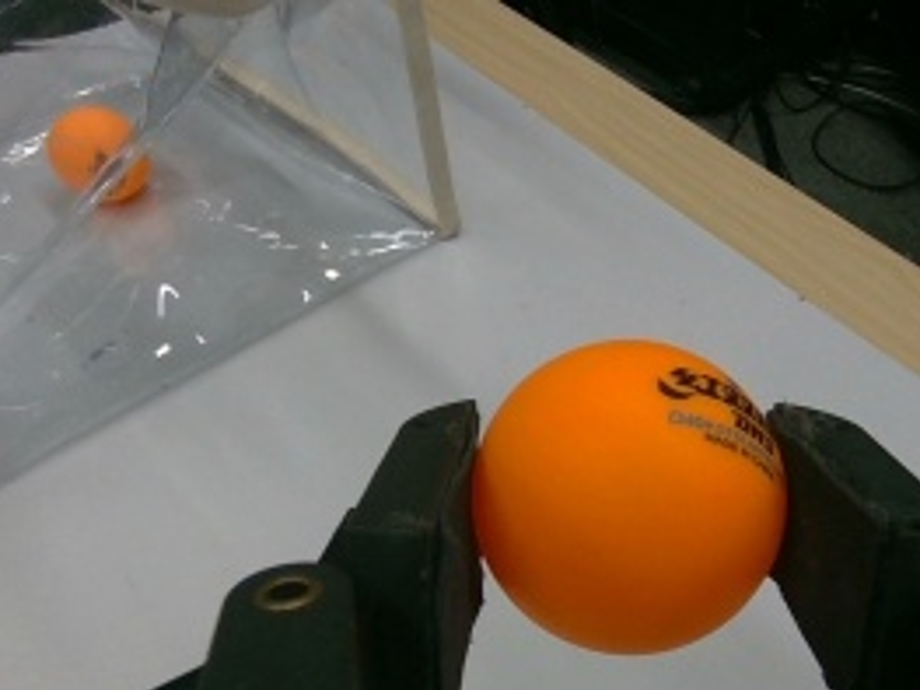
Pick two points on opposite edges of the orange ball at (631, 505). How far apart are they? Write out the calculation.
Physical span ≈ 3.6 cm
Endpoints: (631, 341), (631, 653)
Span in pixels = 653 - 341 = 312 px
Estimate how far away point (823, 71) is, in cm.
175.2
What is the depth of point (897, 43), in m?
1.68
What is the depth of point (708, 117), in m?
1.60
